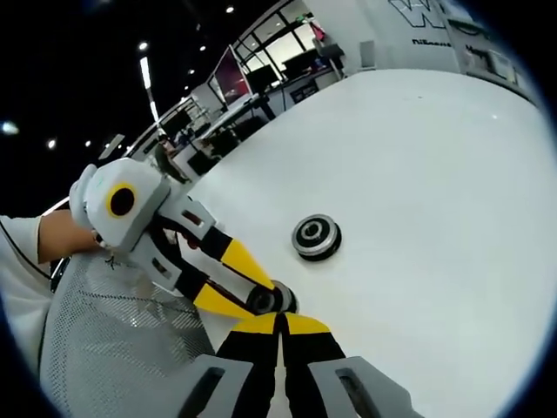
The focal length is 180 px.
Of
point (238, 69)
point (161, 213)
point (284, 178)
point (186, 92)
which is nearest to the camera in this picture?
point (161, 213)

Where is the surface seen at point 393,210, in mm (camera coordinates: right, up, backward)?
(107, 11, -152)

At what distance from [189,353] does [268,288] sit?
131mm

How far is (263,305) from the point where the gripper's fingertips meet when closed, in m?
0.020

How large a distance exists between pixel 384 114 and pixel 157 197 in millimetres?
391

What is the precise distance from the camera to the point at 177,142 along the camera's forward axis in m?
3.015

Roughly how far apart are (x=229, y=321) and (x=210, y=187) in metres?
0.346

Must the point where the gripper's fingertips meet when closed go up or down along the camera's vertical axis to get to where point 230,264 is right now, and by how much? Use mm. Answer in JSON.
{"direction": "up", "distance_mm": 30}

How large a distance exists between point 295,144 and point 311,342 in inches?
13.82

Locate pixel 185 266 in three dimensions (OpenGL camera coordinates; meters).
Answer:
(-0.077, -0.036, -0.133)

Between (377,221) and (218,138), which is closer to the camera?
(377,221)

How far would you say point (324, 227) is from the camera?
0.511ft

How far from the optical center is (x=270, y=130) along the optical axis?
1.681ft

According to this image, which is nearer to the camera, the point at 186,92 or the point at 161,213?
the point at 161,213

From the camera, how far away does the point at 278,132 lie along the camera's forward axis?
45.8 cm

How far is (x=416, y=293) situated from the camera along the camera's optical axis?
0.323 ft

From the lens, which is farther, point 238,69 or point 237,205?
point 238,69

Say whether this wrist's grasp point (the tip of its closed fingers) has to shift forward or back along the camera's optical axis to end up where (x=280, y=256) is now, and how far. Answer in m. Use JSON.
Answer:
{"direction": "forward", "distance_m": 0.059}

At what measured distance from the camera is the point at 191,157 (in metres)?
3.153

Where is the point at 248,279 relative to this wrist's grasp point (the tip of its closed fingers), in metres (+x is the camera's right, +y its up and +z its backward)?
(-0.029, 0.018, -0.011)

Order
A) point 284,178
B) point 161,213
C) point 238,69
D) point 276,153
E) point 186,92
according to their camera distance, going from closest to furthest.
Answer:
point 161,213 → point 284,178 → point 276,153 → point 238,69 → point 186,92

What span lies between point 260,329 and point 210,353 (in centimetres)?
13.3

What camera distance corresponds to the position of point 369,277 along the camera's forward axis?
0.417ft

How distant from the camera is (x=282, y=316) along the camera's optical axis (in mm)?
101

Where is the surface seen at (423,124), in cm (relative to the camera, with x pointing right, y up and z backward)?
(23.5, 16.1, -20.4)

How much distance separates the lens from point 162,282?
0.125 m

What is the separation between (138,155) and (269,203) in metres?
5.674
